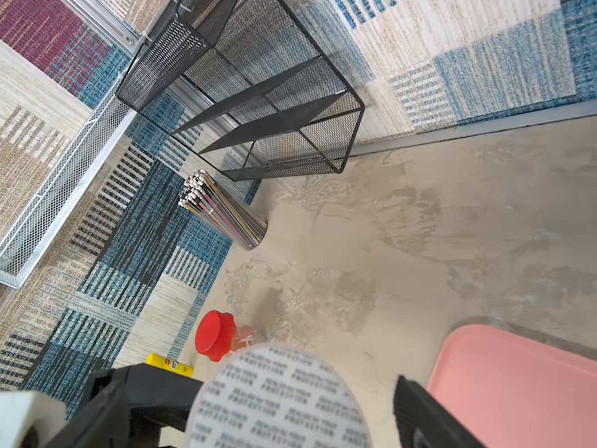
If you covered the half of the photo that doesn't show the part of the pink tray at x=583, y=426, which half would stay visible, right or left?
Answer: Right
If I push the pink tray at x=583, y=426 from its right side, will it move away from the centre or toward the centre of the photo?
Answer: Toward the centre
